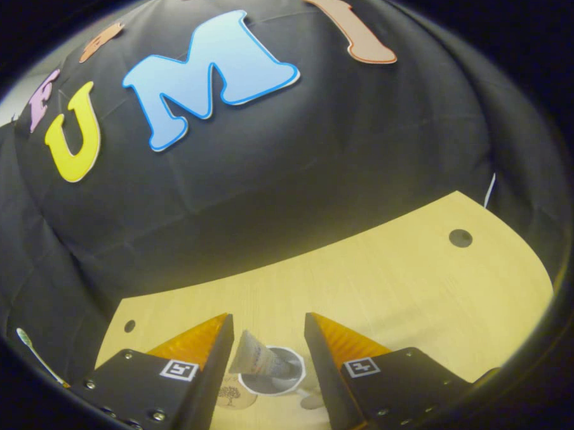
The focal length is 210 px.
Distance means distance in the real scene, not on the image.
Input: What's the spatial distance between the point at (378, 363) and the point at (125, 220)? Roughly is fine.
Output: Looks like 0.63 metres.
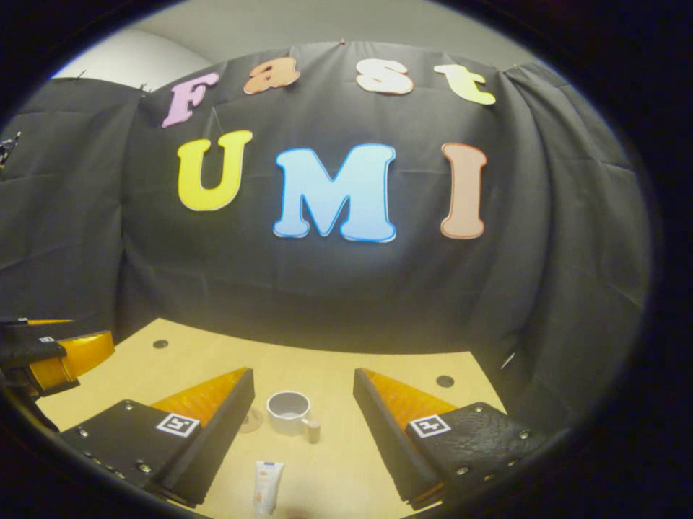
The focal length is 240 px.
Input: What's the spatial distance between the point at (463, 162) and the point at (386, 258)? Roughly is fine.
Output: Looks like 0.40 metres.
